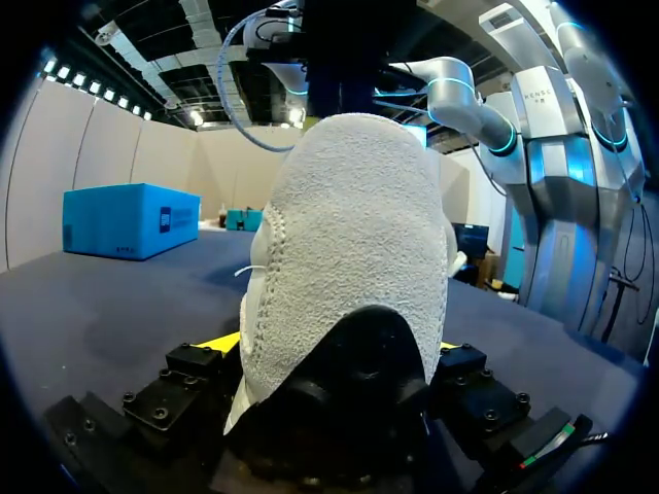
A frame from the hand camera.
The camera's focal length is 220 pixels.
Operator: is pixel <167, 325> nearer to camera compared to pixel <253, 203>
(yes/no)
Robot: Yes
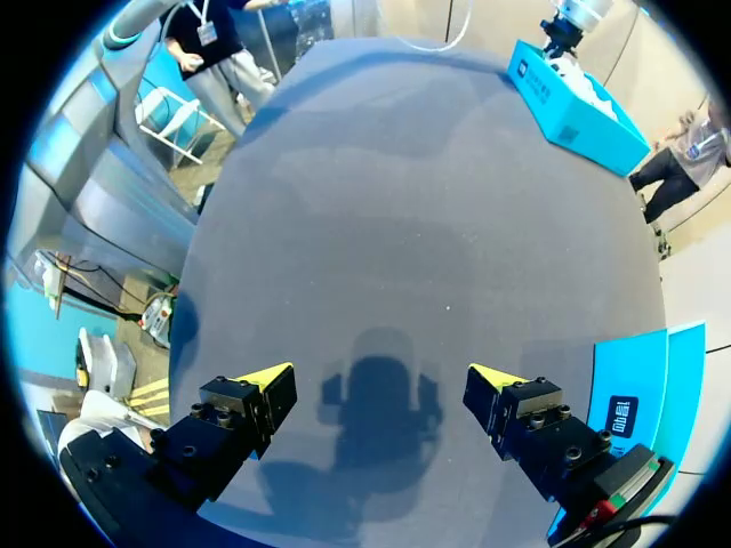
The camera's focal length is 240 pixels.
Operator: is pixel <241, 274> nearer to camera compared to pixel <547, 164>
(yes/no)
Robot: Yes
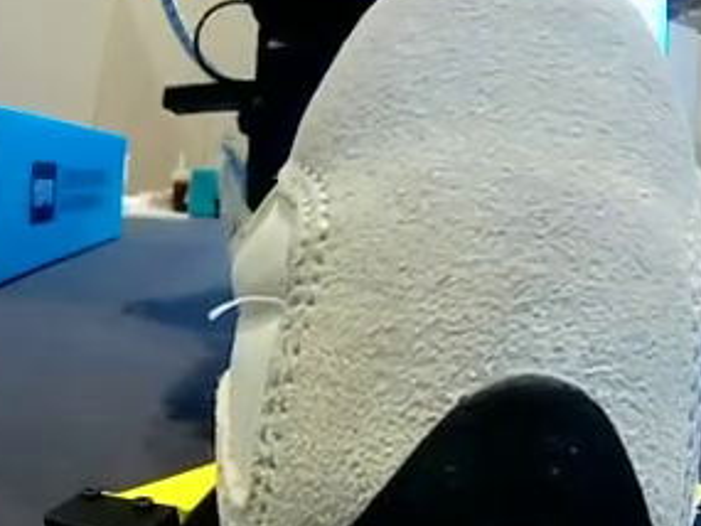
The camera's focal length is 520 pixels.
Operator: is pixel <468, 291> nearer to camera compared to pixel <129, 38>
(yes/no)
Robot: Yes
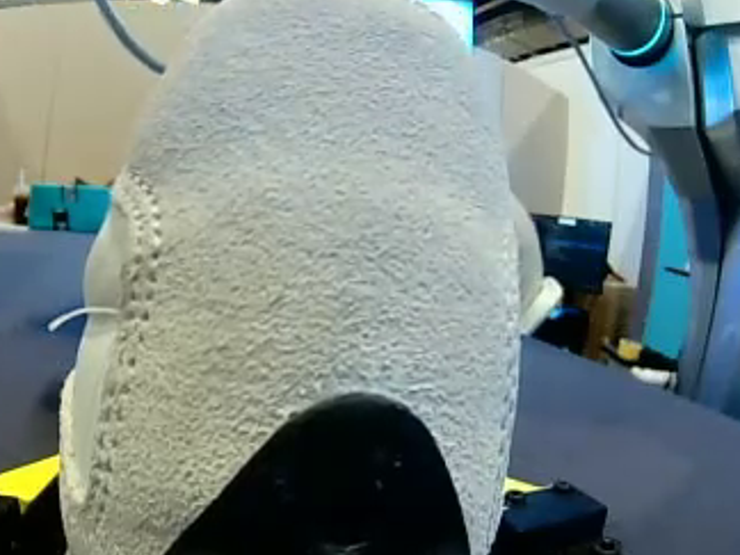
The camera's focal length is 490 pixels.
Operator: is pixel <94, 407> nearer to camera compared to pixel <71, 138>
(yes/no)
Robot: Yes
